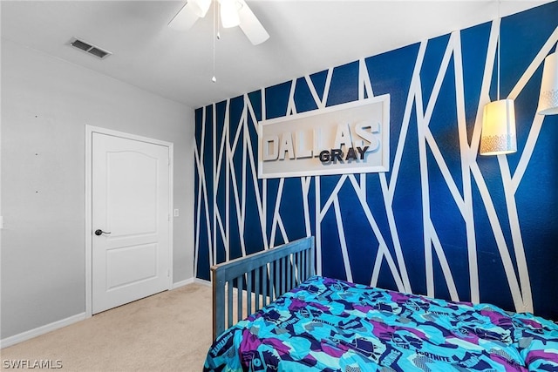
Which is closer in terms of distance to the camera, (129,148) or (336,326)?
(336,326)

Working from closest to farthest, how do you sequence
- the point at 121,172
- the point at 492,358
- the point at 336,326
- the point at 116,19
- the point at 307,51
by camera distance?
the point at 492,358, the point at 336,326, the point at 116,19, the point at 307,51, the point at 121,172

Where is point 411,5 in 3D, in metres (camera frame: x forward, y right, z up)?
(1.83, 0.92, 1.26)

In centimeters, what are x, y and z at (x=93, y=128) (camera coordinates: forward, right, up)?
(275, -194, 60)

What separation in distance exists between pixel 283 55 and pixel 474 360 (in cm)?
250

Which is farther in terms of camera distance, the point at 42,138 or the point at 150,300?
the point at 150,300

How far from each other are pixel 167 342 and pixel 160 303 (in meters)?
0.90

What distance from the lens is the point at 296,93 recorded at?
9.47 feet

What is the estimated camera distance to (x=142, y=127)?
3.19 m

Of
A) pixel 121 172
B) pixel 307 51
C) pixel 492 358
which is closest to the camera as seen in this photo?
pixel 492 358

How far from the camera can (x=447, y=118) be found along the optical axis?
2.08 meters

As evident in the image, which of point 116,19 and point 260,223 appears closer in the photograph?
point 116,19

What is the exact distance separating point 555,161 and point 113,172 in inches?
151

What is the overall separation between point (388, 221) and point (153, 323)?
2414mm

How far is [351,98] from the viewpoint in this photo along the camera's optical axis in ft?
8.29

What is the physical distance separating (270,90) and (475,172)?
218 cm

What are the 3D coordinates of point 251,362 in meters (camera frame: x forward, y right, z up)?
(1.32, -0.14, -0.89)

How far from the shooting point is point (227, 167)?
11.2 feet

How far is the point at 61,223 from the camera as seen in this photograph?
2506 millimetres

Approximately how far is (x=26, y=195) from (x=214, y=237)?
1.93 m

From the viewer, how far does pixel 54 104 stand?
2.48m

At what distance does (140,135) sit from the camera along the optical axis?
3168 millimetres

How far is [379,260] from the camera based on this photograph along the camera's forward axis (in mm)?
2350
